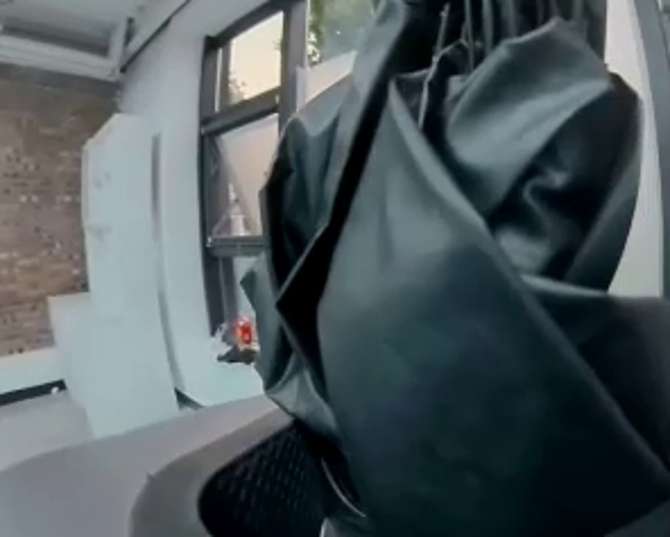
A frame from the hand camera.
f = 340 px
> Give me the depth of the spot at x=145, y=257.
224 centimetres
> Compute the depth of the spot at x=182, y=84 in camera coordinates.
225 centimetres
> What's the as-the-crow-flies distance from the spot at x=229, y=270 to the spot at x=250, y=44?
153 centimetres
